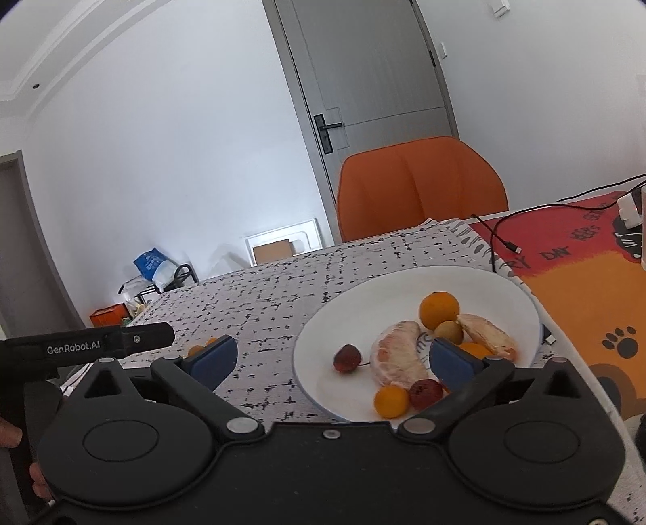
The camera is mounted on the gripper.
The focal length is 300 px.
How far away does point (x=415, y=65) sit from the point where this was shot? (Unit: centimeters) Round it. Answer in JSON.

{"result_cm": 141}

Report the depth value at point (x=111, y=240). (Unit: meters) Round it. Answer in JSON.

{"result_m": 1.90}

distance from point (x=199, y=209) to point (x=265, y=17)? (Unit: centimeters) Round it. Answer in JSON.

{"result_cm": 131}

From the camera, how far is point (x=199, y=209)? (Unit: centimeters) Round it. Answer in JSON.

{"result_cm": 180}

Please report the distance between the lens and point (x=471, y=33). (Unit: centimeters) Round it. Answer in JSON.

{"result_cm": 90}

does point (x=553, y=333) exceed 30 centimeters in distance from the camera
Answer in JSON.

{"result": false}

